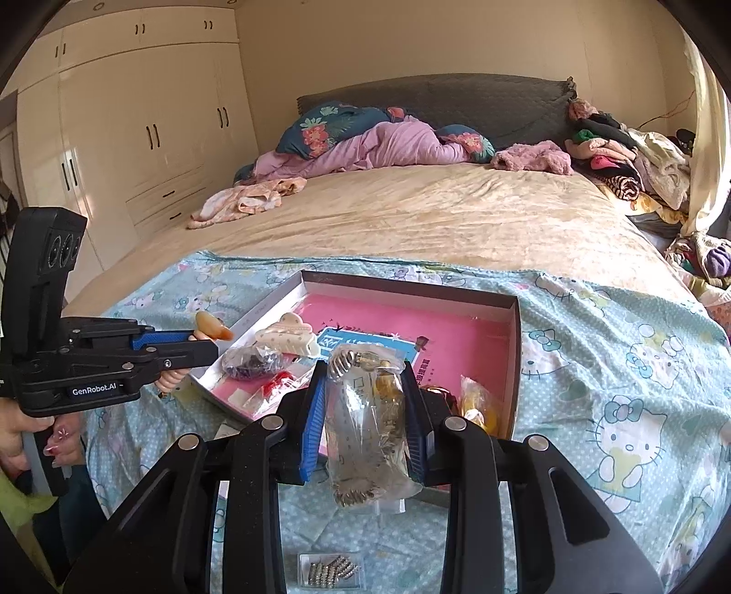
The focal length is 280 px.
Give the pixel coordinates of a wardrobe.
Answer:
[137, 124]

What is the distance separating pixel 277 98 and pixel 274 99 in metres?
0.039

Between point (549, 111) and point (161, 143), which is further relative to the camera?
point (161, 143)

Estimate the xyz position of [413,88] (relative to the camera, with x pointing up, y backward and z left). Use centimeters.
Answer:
(148.6, -154.1, -35.6)

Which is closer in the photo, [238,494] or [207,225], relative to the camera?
[238,494]

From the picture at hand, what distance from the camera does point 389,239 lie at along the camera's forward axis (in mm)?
547

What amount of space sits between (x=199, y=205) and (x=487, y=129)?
2.372m

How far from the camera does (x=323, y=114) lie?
1.262m

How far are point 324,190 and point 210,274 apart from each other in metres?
0.671

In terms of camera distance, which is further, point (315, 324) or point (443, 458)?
point (315, 324)

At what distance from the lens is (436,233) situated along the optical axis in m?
0.544

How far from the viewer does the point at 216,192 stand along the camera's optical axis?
2225mm

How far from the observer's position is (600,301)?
29.0 centimetres

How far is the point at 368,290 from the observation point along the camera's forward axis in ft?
1.204

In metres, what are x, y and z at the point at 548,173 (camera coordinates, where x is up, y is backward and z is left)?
(0.574, -0.976, -0.843)

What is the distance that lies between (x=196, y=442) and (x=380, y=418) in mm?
62

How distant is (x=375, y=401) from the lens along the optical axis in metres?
0.096

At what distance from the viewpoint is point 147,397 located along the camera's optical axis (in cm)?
25.6
